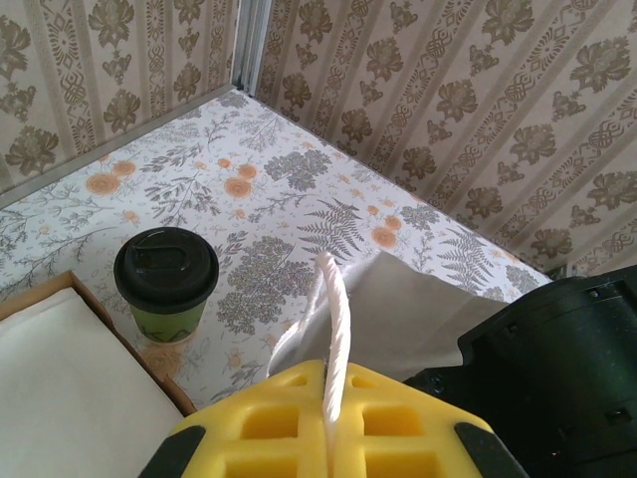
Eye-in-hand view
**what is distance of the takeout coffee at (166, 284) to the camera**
32.4 cm.

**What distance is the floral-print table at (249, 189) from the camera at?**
59.3 cm.

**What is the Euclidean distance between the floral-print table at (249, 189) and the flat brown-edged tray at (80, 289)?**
27.9 cm.

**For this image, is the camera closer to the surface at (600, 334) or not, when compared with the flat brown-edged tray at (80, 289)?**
Yes.

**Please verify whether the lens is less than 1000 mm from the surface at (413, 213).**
Yes.

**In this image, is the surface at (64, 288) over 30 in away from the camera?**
No.

